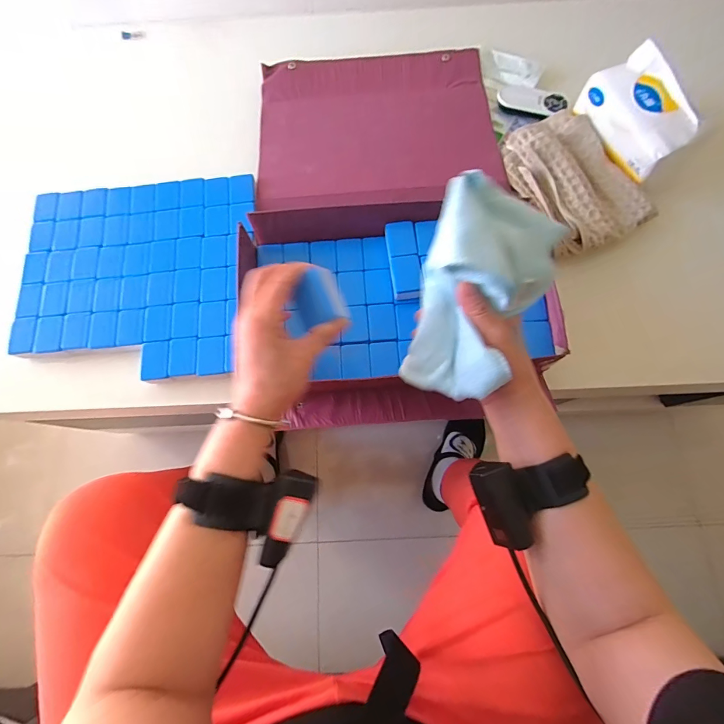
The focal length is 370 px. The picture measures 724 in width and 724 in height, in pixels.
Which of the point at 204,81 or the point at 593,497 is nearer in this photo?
the point at 593,497

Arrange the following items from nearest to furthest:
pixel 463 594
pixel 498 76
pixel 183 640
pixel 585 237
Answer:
pixel 183 640
pixel 463 594
pixel 585 237
pixel 498 76

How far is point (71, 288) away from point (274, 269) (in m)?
0.373

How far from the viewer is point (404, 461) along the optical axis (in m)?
1.624

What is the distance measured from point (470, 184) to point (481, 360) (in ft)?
0.466

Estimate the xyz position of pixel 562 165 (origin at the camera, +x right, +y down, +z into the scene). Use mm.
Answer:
(288, -282, 525)

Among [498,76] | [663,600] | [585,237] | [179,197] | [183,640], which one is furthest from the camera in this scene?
[498,76]

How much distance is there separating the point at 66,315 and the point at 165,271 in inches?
5.58

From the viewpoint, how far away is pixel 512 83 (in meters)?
0.612

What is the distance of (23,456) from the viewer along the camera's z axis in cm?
97.6

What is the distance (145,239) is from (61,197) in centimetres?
15.5

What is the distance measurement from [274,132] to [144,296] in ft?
1.080

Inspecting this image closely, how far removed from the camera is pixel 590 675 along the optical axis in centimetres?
27.9

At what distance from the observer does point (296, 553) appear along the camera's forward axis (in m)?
0.773

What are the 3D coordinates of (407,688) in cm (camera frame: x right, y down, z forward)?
(3.9, 28.0, 31.4)

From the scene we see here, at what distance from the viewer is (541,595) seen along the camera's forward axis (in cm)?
31.4

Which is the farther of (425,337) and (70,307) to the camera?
(70,307)

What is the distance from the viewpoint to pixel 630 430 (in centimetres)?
101.3

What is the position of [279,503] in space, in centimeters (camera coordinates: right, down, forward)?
(-6.4, 11.0, 28.5)

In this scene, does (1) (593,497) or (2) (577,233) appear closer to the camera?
(1) (593,497)

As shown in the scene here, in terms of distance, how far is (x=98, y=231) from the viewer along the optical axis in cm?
52.8

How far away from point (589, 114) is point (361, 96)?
355mm

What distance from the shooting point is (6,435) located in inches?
38.63
